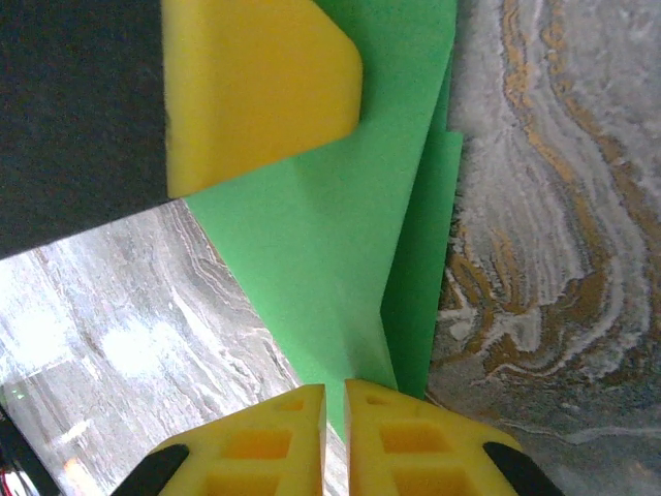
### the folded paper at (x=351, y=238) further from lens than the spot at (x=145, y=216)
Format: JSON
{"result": false}

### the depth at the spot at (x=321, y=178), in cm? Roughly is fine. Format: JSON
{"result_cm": 9}

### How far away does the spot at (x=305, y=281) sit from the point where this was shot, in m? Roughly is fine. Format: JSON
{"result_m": 0.10}

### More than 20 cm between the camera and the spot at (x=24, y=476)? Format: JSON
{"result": true}

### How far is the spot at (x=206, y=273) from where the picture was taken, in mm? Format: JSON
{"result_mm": 125}

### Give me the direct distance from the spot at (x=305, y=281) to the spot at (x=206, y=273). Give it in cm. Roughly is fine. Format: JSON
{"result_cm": 4}

